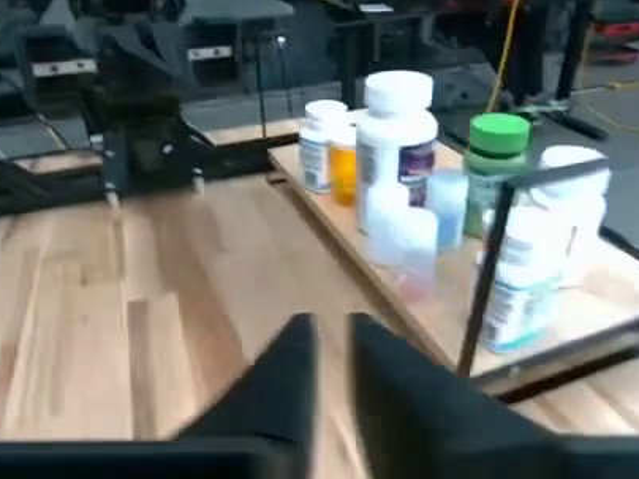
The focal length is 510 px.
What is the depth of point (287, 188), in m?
0.63
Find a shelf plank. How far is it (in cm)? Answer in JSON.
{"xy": [625, 293], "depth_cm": 36.5}
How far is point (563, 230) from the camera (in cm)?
34.7
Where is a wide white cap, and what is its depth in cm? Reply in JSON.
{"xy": [397, 89], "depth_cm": 38.0}
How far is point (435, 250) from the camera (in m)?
0.39
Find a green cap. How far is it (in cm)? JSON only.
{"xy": [499, 132], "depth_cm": 38.4}
